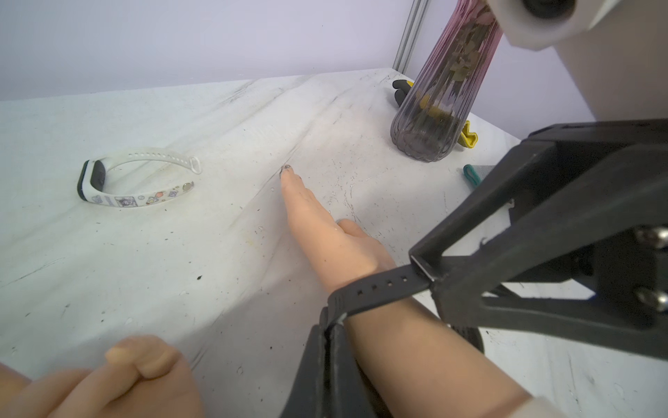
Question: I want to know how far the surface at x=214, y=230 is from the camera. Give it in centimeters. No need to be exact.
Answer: 22 cm

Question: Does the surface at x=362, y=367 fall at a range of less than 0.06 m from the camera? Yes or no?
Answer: no

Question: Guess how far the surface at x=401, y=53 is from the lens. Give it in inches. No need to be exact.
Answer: 27 in

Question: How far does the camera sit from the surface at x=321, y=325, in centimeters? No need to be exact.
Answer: 9 cm

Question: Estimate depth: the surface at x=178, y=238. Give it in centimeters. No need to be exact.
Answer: 21 cm

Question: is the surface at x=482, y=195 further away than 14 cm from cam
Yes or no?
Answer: no

